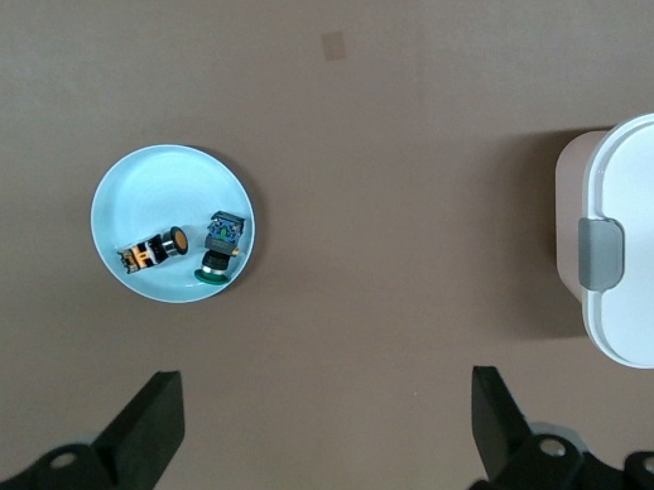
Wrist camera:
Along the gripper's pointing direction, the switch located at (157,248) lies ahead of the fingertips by 383 mm.
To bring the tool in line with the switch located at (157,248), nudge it left.
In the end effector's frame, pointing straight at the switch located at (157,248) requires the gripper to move down.
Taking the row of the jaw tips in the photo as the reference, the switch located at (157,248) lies above it.
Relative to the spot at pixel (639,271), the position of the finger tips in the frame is lower.
